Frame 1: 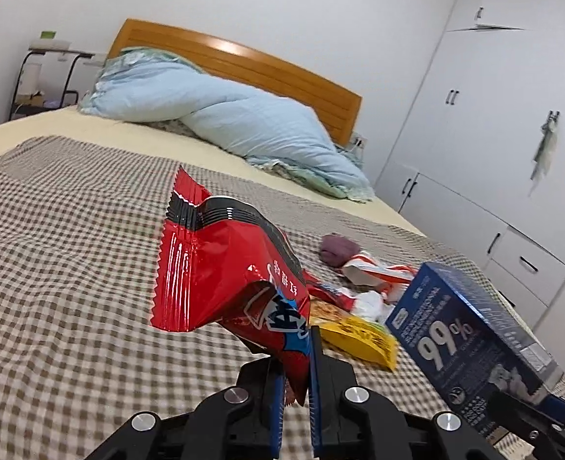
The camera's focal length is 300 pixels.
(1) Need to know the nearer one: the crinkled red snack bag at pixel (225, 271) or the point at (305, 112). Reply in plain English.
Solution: I'd say the crinkled red snack bag at pixel (225, 271).
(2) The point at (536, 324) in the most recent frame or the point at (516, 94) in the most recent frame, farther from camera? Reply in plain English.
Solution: The point at (516, 94) in the most recent frame, I'd say.
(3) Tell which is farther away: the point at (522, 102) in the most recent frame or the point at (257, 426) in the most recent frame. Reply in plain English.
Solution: The point at (522, 102) in the most recent frame is the farther one.
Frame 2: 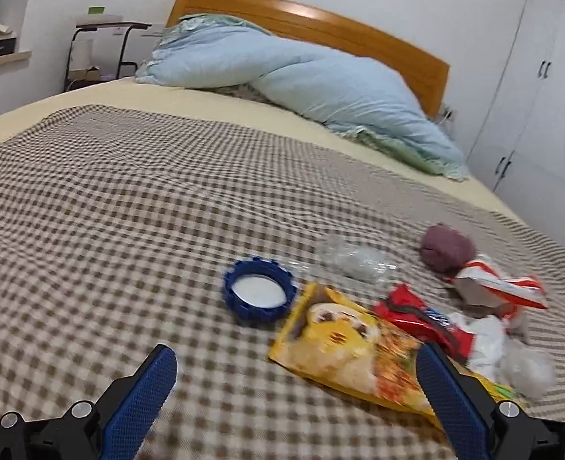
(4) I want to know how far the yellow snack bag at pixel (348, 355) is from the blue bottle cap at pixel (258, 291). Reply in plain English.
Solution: It comes to 7.9 centimetres.
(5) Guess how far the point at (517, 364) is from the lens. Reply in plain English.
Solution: 20.6 centimetres or so.
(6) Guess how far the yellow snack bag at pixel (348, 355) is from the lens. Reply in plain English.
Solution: Depth: 17.5 centimetres.
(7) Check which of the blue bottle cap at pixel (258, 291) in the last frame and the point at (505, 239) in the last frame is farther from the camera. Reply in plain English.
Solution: The point at (505, 239) in the last frame.
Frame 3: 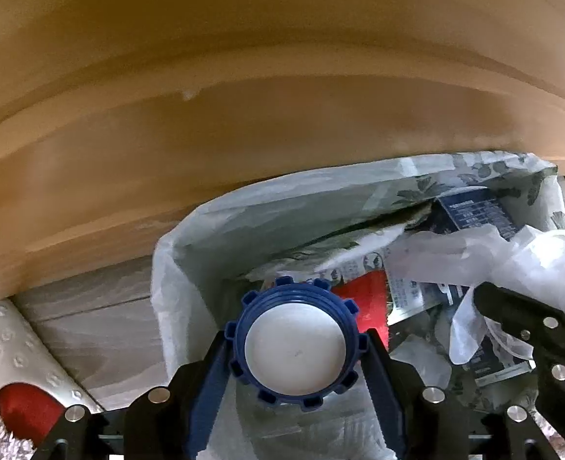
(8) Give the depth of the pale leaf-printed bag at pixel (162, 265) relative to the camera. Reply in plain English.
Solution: Roughly 8.8 centimetres from the viewpoint.
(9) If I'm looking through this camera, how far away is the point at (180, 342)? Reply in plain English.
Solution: I'd estimate 8.6 centimetres.
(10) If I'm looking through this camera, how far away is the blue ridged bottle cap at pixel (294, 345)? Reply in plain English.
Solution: Looks like 9.8 centimetres.
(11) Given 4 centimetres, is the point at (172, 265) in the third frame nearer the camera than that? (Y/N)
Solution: N
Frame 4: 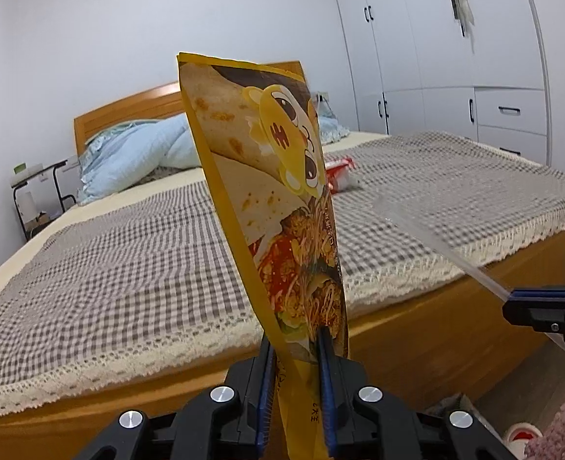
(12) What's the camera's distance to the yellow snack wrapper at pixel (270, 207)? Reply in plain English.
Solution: Approximately 9.2 centimetres.
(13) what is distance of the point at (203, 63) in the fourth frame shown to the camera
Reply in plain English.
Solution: 8.4 centimetres or so.
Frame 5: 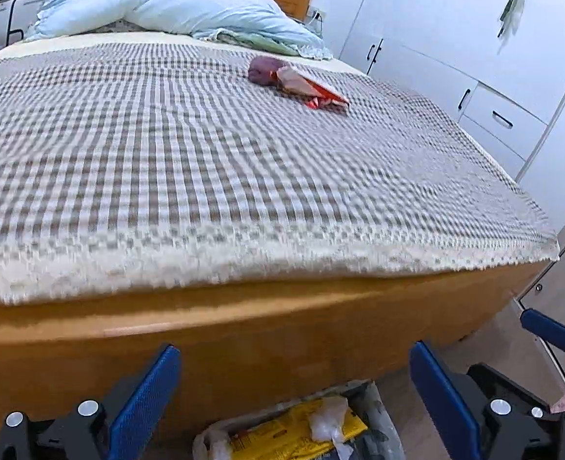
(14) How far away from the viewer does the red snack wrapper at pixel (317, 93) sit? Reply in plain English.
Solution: That's 48.5 centimetres.
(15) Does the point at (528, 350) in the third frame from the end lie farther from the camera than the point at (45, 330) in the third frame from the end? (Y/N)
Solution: N
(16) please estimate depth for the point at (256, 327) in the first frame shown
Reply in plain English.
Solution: Estimated at 8.5 centimetres.
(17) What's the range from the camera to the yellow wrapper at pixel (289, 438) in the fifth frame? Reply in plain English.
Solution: Around 30.7 centimetres.
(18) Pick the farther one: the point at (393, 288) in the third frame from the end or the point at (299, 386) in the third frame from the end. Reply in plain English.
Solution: The point at (393, 288) in the third frame from the end sits farther back.
